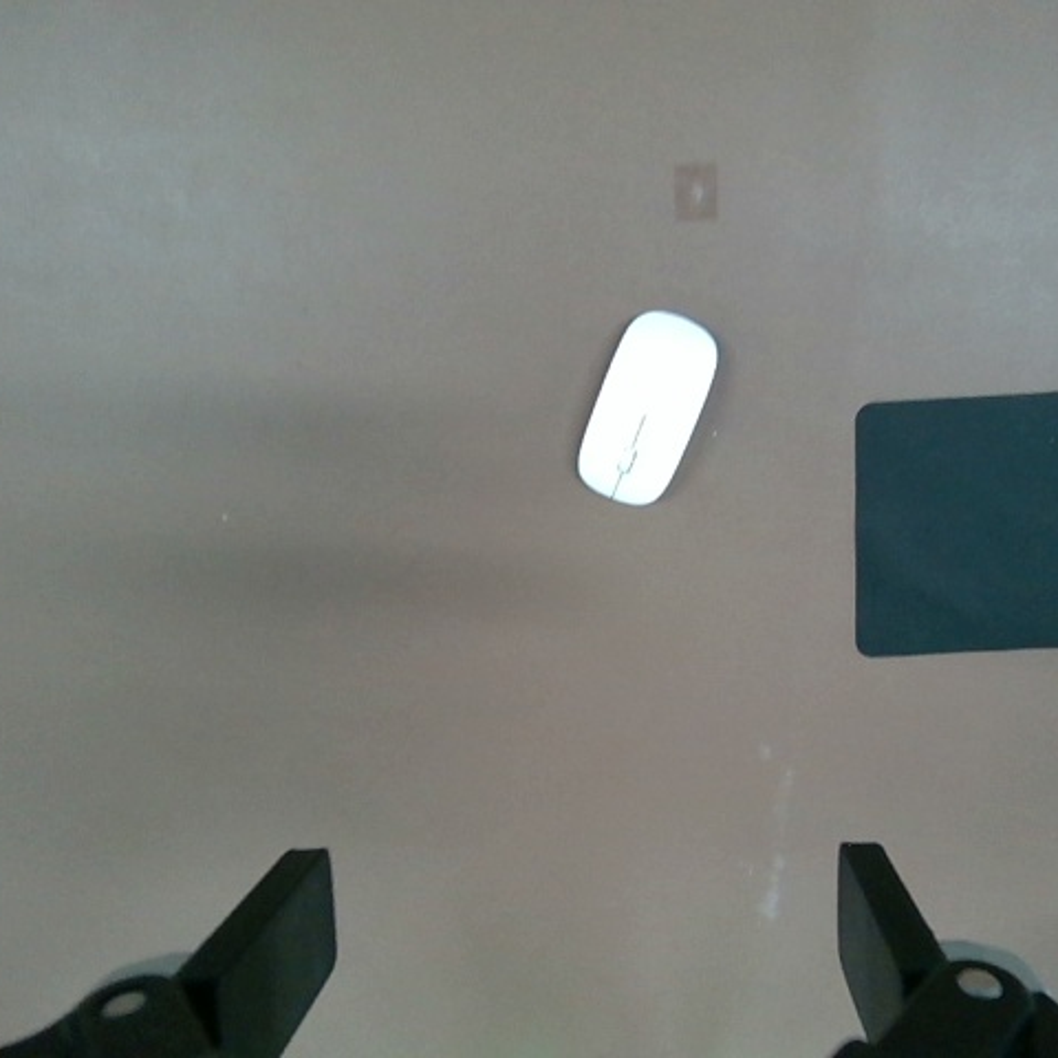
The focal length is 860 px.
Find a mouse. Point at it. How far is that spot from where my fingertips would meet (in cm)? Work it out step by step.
Where the fingertips would meet: at (590, 861), depth ≈ 16.4 cm
Mouse: at (649, 406), depth ≈ 49.9 cm
Ahead = object depth - fingertip depth = 49.9 - 16.4 = 33.5 cm
Right of the fingertips ≈ 1.3 cm
Down from the fingertips ≈ -13.9 cm
Distance = √(ahead² + right² + down²) = √(33.5² + 1.3² + (-13.9)²) = 36.3 cm
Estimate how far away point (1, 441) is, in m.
0.519
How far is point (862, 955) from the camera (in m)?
0.131
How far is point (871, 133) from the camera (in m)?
0.468
